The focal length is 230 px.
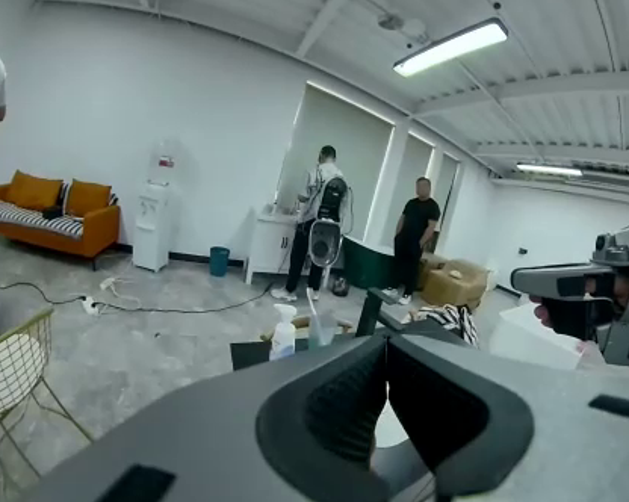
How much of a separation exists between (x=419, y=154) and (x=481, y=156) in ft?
4.85

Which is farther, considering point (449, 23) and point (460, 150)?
point (460, 150)

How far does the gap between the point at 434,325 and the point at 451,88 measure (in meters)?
2.90

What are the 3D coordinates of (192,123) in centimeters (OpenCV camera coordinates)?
(-142.9, -135.7, 232.2)

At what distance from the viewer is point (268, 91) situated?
245.3 cm

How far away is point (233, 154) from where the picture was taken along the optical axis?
2.58 m

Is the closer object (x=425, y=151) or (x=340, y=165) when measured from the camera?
(x=340, y=165)

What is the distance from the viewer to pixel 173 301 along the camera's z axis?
6.395ft

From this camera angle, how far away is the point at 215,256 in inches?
99.96

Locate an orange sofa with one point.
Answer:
(43,204)

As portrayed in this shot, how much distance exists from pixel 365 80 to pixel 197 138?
218.1cm

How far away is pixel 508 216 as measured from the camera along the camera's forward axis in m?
3.78

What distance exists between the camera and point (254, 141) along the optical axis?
2.61 meters

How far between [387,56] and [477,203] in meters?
3.68

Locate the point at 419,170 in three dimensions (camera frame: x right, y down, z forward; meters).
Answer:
(1.787, -1.421, 3.524)

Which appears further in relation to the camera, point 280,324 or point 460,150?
point 460,150

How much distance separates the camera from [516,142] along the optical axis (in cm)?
256.3

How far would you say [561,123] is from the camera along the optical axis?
1484mm
